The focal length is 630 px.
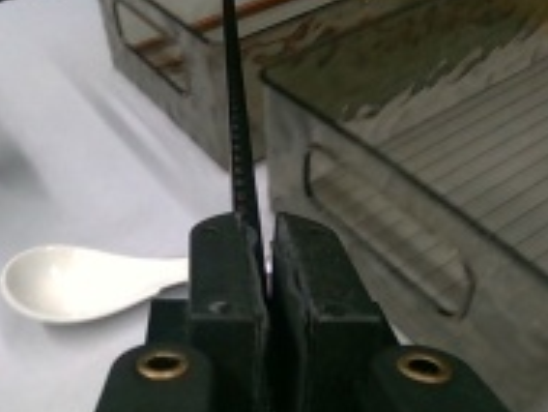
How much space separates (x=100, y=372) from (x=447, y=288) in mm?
136

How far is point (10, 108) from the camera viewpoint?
0.39 meters

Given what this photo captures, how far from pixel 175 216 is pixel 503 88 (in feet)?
0.67

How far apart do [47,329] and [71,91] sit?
19.0cm

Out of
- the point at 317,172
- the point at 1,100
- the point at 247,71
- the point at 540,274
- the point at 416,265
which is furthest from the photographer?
the point at 1,100

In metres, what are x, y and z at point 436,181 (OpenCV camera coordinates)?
(0.078, -0.012, 0.321)

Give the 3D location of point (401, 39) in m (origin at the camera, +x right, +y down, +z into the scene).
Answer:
(0.059, -0.078, 0.307)

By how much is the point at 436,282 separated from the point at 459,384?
0.529 ft

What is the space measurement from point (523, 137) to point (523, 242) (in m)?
0.08

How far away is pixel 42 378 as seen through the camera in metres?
0.24

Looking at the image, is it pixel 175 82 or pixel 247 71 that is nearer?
pixel 247 71

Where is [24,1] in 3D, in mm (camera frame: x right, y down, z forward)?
(-205, -169, 499)

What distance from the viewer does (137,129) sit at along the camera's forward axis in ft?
1.20

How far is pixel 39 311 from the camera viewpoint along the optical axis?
25.0 centimetres

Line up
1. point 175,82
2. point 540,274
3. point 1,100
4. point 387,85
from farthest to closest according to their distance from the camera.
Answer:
point 1,100, point 175,82, point 387,85, point 540,274

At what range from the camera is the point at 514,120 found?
1.167ft

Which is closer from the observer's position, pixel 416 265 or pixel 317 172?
pixel 416 265

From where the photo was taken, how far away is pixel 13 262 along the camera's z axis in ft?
0.86

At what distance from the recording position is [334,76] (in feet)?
0.96

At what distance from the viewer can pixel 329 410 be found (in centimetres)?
7.4

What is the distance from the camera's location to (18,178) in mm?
337

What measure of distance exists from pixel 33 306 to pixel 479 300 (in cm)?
17.0
